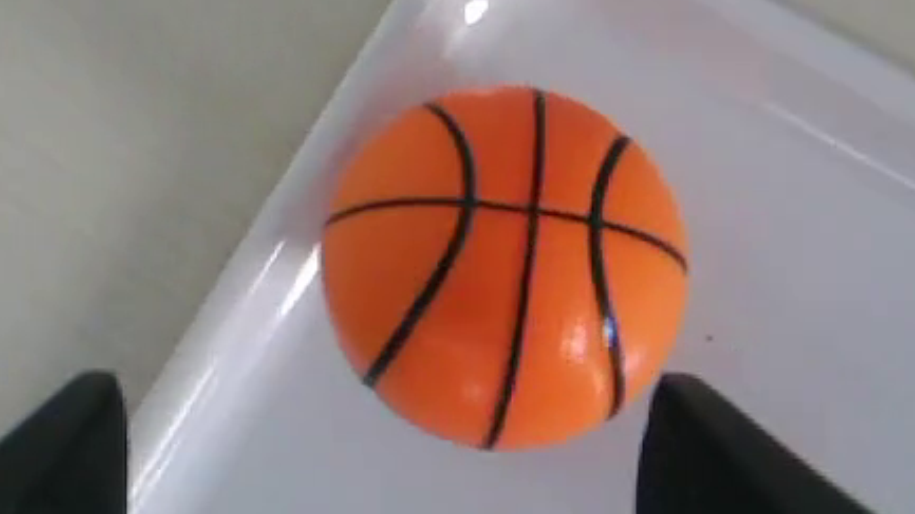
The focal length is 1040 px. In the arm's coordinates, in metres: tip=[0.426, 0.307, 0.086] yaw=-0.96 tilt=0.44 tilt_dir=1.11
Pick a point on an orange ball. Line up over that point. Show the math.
Orange ball: at (503, 263)
Going straight down, the gripper lands at: (432, 400)
Gap right in the image ≈ 0.010 m
Gap up in the image ≈ 0.020 m
Image right, in the arm's axes = (cos(yaw), sin(yaw)) = (cos(-0.96), sin(-0.96)) = (0.574, -0.819)
Image up, in the arm's axes = (-sin(yaw), cos(yaw)) = (0.819, 0.574)
Move = gap right · image right + gap up · image up = 0.010 · (0.574, -0.819) + 0.020 · (0.819, 0.574) = (0.022, 0.003) m
Target = tip + move = (0.426, 0.307) + (0.022, 0.003) = (0.448, 0.310) m
Length of the move = √(0.022² + 0.003²) = 0.022 m
Already lined up (within 0.02 m)? 0.022 ≥ 0.02, so no
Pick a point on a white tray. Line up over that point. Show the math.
White tray: at (863, 409)
Going straight down, the gripper lands at: (432, 400)
Gap right in the image ≈ 0.069 m
Gap up in the image ≈ -0.007 m
Image right, in the arm's axes = (cos(yaw), sin(yaw)) = (cos(-0.96), sin(-0.96)) = (0.574, -0.819)
Image up, in the arm's axes = (-sin(yaw), cos(yaw)) = (0.819, 0.574)
Move = gap right · image right + gap up · image up = 0.069 · (0.574, -0.819) + (-0.007) · (0.819, 0.574) = (0.034, -0.061) m
Target = tip + move = (0.426, 0.307) + (0.034, -0.061) = (0.460, 0.246) m
Length of the move = √(0.034² + (-0.061)²) = 0.070 m
Already lined up (within 0.02 m)? 0.070 ≥ 0.02, so no
